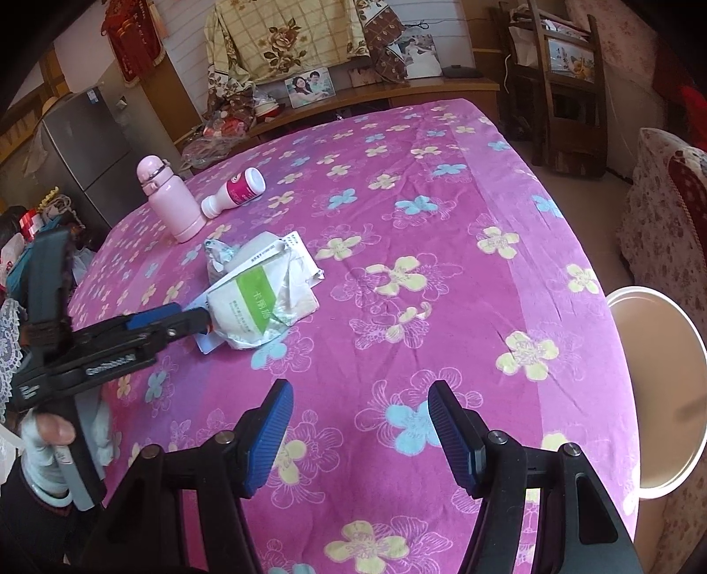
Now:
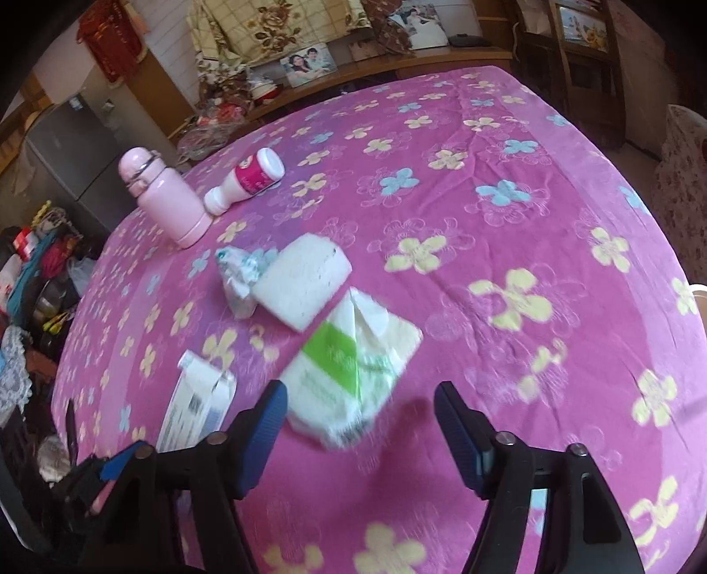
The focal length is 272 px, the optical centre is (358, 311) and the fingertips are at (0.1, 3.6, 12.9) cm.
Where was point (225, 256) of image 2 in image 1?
[210, 244]
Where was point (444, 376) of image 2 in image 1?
[335, 323]
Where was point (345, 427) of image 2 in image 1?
[250, 346]
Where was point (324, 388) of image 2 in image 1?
[243, 318]
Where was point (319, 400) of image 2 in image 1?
[238, 325]
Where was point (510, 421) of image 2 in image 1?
[377, 354]
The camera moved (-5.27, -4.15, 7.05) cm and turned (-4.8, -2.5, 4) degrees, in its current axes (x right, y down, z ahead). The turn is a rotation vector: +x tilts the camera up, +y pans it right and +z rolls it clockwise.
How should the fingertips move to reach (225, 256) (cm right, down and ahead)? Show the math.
Same point in image 1: (210, 244)
Lens distortion: too large to triangulate
Depth by eye ≈ 19.1 cm
Right of the camera ≈ -10.3 cm
Down from the camera ≈ -4.3 cm
Offset = (right, down, depth) − fingertips = (-10.3, -4.3, 19.1) − (0.1, 3.6, 12.9) = (-10.4, -7.9, 6.2) cm
Between the fingers? no
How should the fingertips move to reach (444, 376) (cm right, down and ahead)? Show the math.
Same point in image 1: (335, 323)
Lens distortion: small
Without the rotation = (335, 323) rotated by (4.8, 2.5, -4) degrees = (347, 301)
Parallax in x = 347 − 444 = -97 px
Pixels from centre = 347 − 358 = -11 px
Depth = (focal length × move right − pixels from centre × move ahead) / parallax = (272 × (-5.27) − (-11) × 7.05) / (-97) = (-1433.44 − (-77.55)) / (-97) = -1355.89 / (-97) = 14.0 cm
Right of the camera ≈ 4.7 cm
Down from the camera ≈ 3.5 cm
Offset = (right, down, depth) − fingertips = (4.7, 3.5, 14.0) − (0.1, 3.6, 12.9) = (4.6, -0.1, 1.1) cm
Between the fingers? maybe
